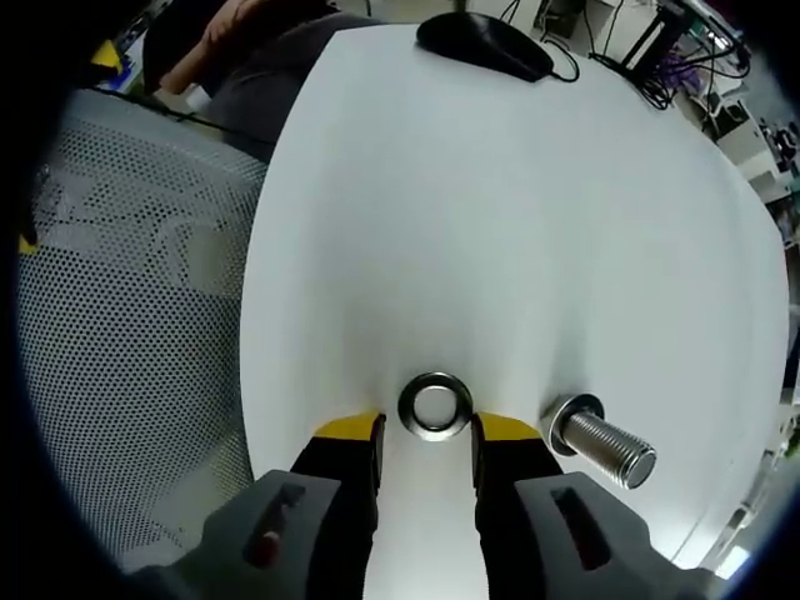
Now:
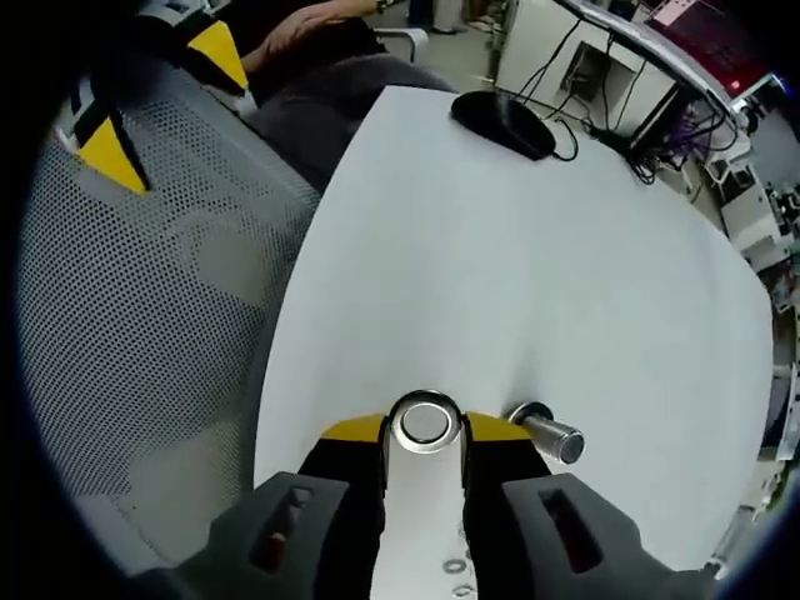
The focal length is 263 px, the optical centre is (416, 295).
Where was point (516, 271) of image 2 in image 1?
[537, 218]
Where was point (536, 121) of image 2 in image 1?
[525, 39]
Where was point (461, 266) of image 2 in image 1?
[464, 221]
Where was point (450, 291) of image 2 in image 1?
[454, 258]
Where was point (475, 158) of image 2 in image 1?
[457, 84]
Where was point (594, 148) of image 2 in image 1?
[595, 68]
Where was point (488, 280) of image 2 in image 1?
[502, 235]
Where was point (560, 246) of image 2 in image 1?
[584, 181]
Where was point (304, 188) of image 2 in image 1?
[248, 163]
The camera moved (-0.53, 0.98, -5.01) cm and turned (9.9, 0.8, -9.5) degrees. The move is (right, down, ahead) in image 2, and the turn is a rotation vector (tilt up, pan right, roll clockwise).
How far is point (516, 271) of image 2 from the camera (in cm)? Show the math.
Match in image 1: (537, 218)
Lens distortion: too large to triangulate
Depth ~ 18.9 cm
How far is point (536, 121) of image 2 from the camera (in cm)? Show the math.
Match in image 1: (525, 39)
Lens distortion: too large to triangulate
Depth ~ 20.6 cm
